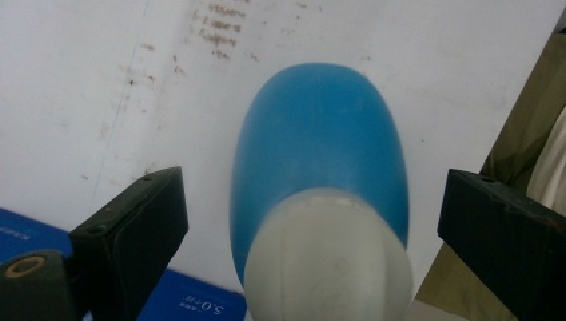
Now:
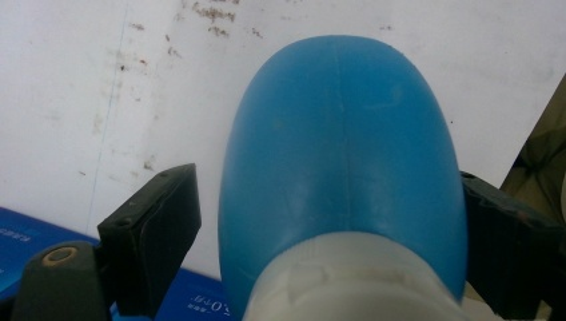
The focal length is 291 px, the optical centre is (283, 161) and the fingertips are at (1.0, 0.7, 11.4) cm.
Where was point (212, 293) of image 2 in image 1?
[203, 294]
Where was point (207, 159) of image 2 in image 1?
[203, 167]
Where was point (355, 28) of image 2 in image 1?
[340, 58]
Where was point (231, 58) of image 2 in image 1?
[231, 77]
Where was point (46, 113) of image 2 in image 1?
[55, 120]
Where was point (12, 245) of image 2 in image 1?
[12, 242]
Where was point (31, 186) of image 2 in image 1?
[33, 188]
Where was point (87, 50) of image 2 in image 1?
[100, 65]
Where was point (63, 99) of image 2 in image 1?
[73, 108]
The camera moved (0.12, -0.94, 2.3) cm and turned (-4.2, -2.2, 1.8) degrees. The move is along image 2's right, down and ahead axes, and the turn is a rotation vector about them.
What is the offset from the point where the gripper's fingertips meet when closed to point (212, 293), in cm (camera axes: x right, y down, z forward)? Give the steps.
In image 1: (203, 294)
Lens distortion: small
With the camera's turn undone = (203, 294) rotated by (4.2, 2.2, -1.8) degrees = (221, 270)
Shift in y = 270 - 293 = -23 px
Pixels from centre = 270 - 161 = 109 px
Depth = (focal length · move down - pixels from centre · move ahead) / shift = (291 · (-0.94) - 109 · 2.3) / (-23) = (-273.54 - 250.7) / (-23) = -524.24 / (-23) = 22.8 cm
Right of the camera ≈ -5.6 cm
Down from the camera ≈ 10.5 cm
Offset = (right, down, depth) - fingertips = (-5.6, 10.5, 22.8) - (1.0, 0.7, 11.4) = (-6.6, 9.8, 11.4) cm
Between the fingers? no
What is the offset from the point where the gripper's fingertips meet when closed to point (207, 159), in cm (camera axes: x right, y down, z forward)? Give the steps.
In image 1: (203, 167)
Lens distortion: small, but there's too little parallax to triangulate reliably
Depth ≈ 22.5 cm
Right of the camera = (x - centre x) · depth / focal length = (207 - 283) · 22.5 / 291 = -5.9 cm
Down from the camera = (y - centre y) · depth / focal length = (159 - 161) · 22.5 / 291 = -0.2 cm
Offset = (right, down, depth) - fingertips = (-5.9, -0.2, 22.5) - (1.0, 0.7, 11.4) = (-6.9, -0.9, 11.1) cm
Between the fingers? no
